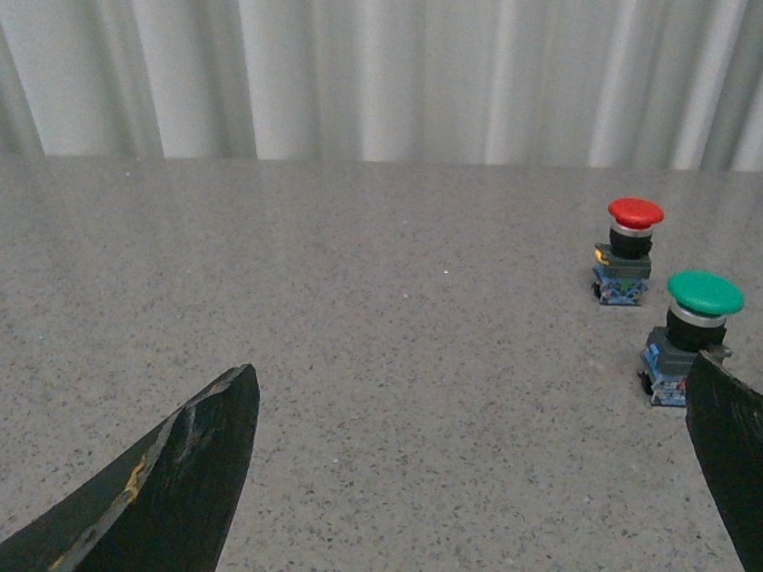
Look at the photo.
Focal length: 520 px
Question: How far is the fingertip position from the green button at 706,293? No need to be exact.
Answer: 23 centimeters

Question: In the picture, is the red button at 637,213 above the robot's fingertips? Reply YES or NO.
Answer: YES

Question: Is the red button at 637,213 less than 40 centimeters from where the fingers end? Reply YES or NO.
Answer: YES

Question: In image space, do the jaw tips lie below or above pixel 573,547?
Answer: above

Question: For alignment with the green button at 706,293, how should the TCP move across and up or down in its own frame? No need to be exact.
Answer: 15 centimeters to the right, then 8 centimeters down

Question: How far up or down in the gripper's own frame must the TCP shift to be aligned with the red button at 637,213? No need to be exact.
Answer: 8 centimeters down

